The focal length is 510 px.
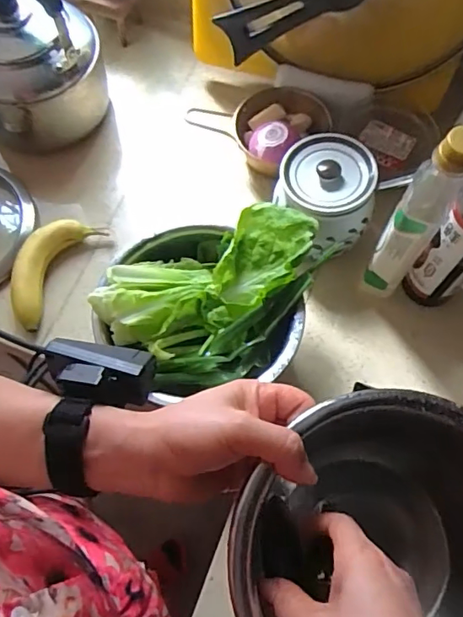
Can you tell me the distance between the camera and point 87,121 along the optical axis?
0.737 meters

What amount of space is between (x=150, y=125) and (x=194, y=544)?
955mm

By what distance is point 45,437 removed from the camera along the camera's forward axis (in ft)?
0.995

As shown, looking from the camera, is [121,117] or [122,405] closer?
[122,405]

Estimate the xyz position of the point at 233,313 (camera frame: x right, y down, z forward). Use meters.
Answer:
(0.002, 0.006, 0.545)

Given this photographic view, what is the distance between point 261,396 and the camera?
12.29 inches

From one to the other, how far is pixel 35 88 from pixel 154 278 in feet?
1.018

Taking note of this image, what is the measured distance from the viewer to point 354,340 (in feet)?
2.020

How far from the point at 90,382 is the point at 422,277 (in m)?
0.426

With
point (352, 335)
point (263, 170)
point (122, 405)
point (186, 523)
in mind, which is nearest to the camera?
point (122, 405)

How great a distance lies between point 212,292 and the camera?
561 mm

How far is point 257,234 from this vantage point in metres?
0.560

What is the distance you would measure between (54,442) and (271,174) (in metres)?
0.507

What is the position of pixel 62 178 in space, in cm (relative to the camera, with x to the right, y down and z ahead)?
(-23.9, -18.2, 74.2)

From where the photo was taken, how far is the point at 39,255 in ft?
2.094

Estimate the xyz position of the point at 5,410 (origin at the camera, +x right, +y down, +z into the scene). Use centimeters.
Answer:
(-14.0, 6.3, 31.1)

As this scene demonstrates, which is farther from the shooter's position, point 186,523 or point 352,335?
point 186,523

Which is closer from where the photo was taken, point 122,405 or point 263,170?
point 122,405

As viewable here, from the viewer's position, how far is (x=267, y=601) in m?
0.283

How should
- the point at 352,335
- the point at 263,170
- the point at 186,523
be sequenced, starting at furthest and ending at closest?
1. the point at 186,523
2. the point at 263,170
3. the point at 352,335

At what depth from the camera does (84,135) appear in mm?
742

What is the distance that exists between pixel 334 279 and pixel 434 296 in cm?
12.0

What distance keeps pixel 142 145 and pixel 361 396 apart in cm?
65.6
